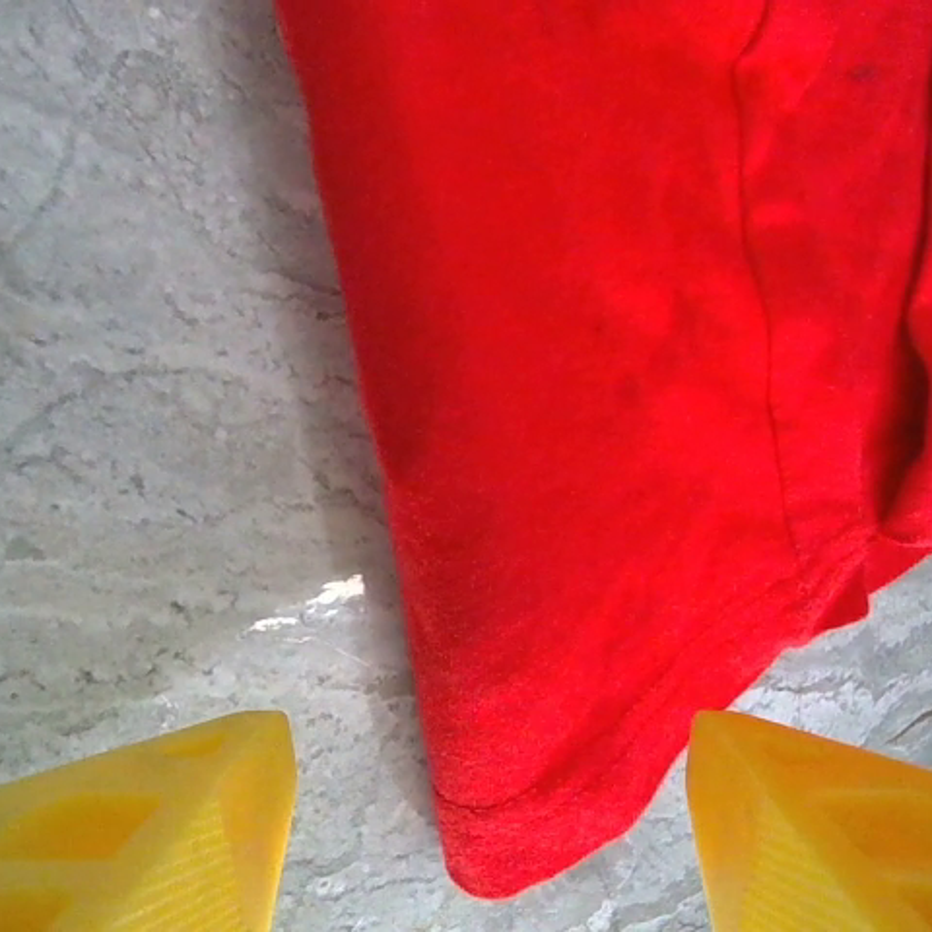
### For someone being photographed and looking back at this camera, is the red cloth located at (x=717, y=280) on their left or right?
Left.

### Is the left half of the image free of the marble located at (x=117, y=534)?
No.

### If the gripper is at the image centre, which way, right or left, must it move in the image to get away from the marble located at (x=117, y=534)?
Right.

